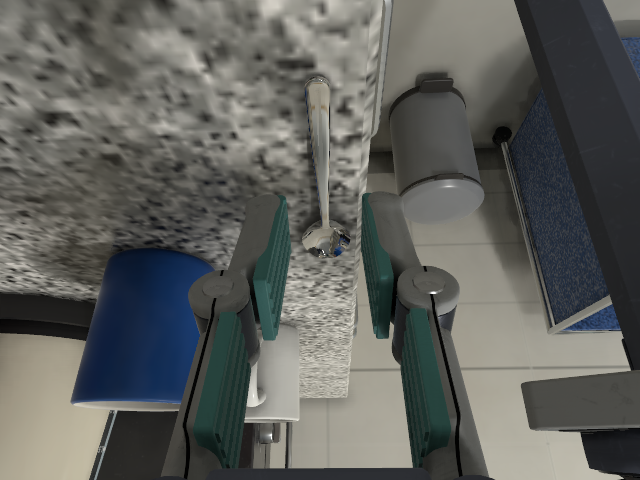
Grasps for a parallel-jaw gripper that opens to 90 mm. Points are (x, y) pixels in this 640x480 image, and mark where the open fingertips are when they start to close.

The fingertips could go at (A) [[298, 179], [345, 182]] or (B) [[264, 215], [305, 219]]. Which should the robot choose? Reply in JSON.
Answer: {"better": "A", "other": "finger_hits_object"}

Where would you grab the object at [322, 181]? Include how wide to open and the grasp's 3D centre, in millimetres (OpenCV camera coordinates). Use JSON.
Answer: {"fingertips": [[291, 181], [352, 182]], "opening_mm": 30, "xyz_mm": [1, -28, 202]}

